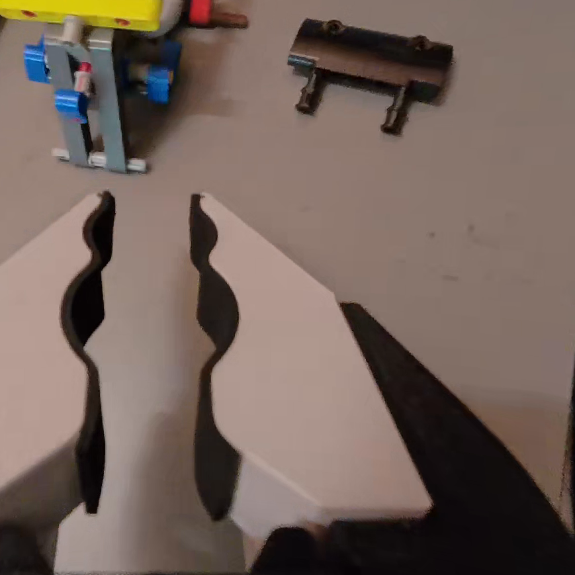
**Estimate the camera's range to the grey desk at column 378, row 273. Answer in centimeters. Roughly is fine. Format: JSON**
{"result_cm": 20}

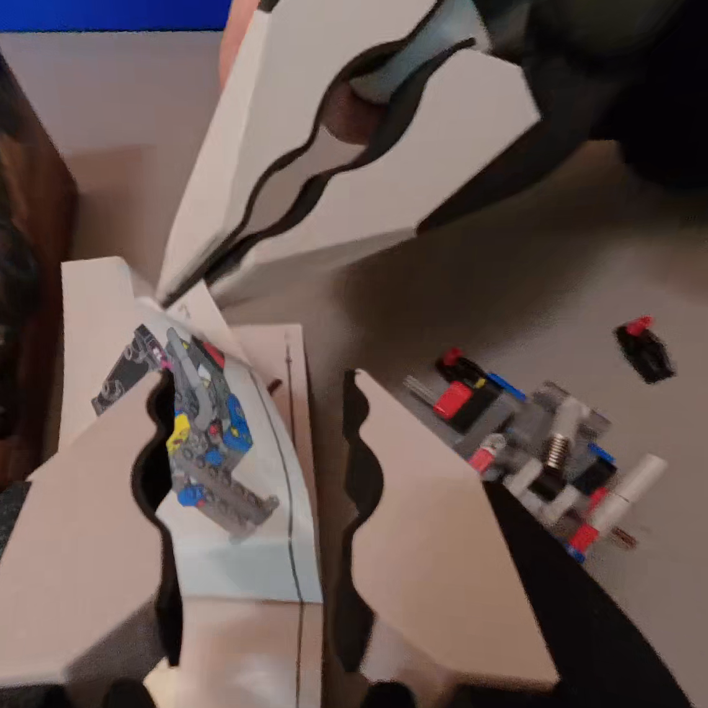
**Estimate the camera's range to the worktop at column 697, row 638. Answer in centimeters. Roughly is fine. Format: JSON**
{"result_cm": 19}

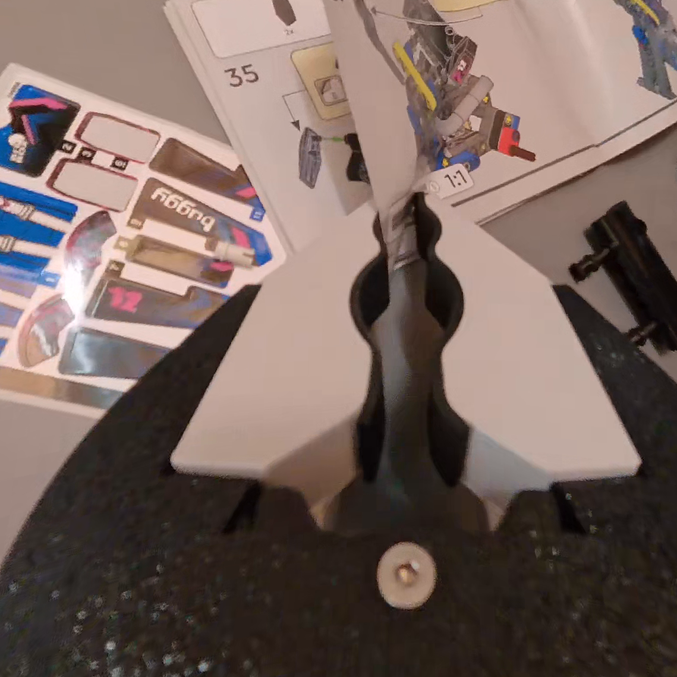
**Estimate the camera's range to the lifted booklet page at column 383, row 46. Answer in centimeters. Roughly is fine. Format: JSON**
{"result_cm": 12}

